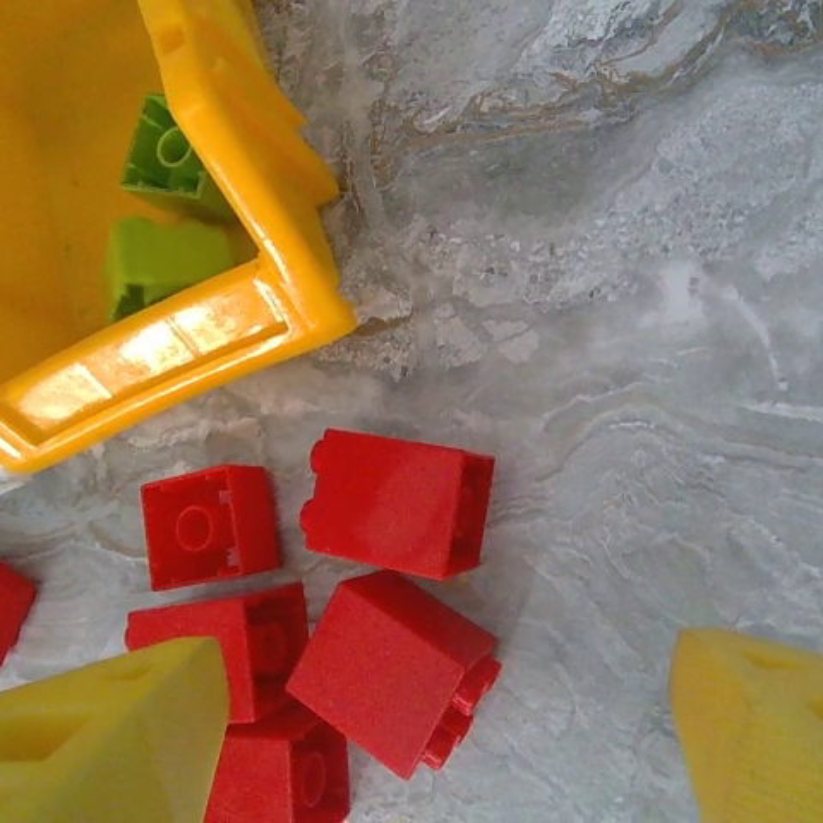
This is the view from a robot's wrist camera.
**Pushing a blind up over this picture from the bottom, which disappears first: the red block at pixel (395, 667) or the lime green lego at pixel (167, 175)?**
The red block.

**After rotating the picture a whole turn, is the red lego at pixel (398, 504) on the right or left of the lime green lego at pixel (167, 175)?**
Right.

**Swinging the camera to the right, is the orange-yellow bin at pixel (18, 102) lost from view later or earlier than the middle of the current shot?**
Earlier.

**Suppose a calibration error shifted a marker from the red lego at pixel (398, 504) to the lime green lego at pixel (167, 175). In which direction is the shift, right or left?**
Left.

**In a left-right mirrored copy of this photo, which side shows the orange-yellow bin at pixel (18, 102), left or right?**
Right.

